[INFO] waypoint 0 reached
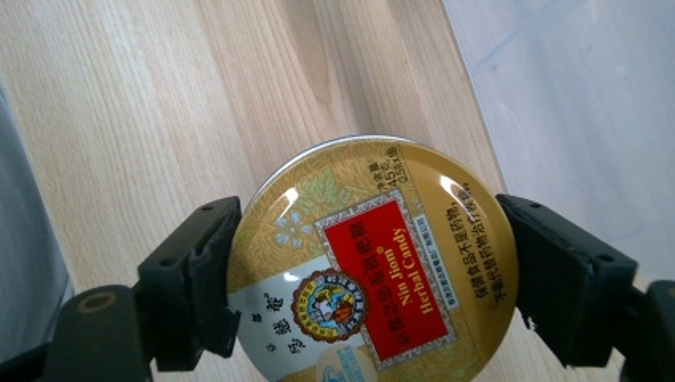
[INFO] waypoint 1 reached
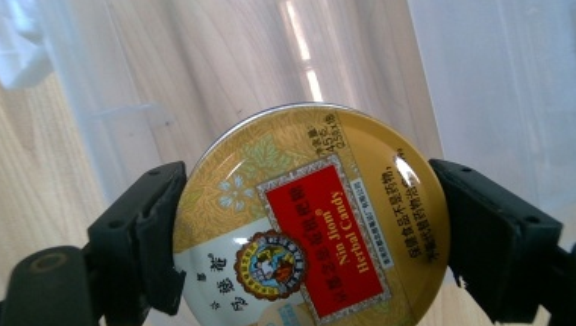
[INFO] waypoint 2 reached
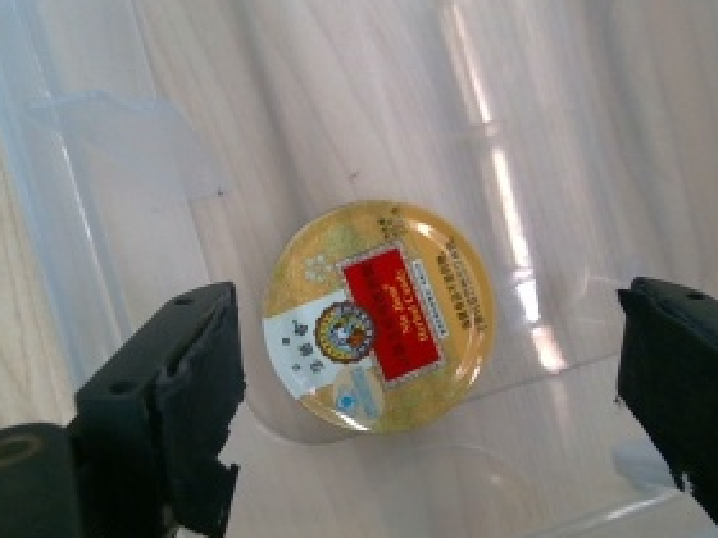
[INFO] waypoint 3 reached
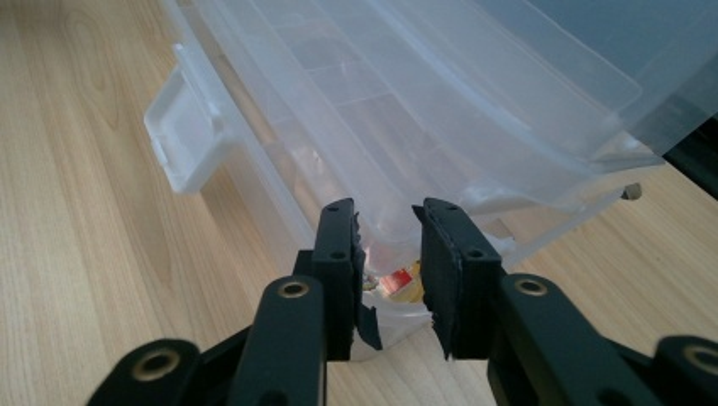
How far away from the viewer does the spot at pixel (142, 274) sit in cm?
22.3
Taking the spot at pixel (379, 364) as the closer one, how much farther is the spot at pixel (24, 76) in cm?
7.6
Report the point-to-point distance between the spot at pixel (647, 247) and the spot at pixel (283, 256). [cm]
30.4
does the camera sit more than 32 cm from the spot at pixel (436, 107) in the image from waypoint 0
nope
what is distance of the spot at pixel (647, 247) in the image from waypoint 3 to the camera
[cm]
31.2
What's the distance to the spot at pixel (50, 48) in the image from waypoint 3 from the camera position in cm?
31.9
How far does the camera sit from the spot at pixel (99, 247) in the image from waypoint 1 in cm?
6.2
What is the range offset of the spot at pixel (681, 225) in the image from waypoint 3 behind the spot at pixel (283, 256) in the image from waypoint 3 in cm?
8.8
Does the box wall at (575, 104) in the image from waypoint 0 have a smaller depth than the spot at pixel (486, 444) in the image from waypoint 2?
yep
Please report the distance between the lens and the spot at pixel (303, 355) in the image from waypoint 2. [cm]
16.2
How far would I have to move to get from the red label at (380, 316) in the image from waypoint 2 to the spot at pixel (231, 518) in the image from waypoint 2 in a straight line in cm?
8.8
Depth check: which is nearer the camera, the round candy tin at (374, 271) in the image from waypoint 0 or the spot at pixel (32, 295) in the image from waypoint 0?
round candy tin at (374, 271) in the image from waypoint 0
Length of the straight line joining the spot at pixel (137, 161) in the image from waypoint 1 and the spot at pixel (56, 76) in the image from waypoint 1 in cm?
6.4
